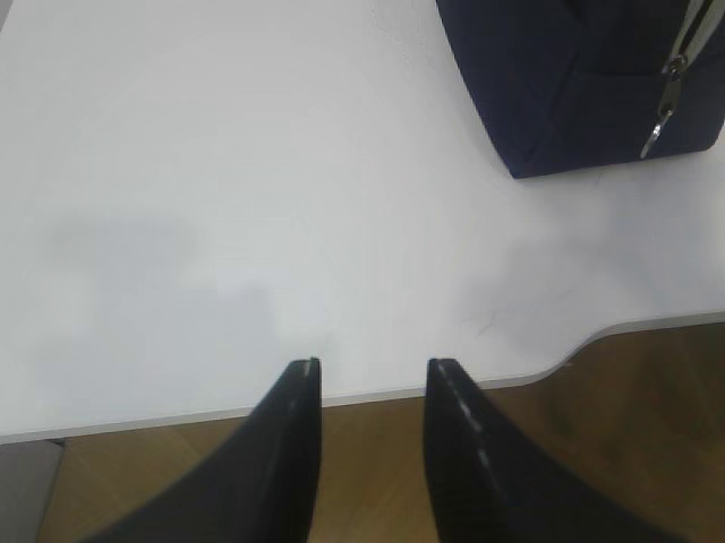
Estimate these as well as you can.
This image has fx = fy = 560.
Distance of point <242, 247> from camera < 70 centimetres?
Yes
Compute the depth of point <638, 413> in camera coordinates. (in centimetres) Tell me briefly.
Looking through the camera, point <638, 413> is about 94 centimetres away.
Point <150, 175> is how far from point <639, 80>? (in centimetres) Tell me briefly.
Between point <639, 80> and point <150, 175>, the distance is 32 centimetres.
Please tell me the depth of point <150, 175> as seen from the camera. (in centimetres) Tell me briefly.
Relative to the camera, point <150, 175> sits at a depth of 41 centimetres.
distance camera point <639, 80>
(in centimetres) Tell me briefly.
The range from the camera to point <639, 80> is 30 centimetres.
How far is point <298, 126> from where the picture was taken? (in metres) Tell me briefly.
The depth of point <298, 126> is 0.42 metres.
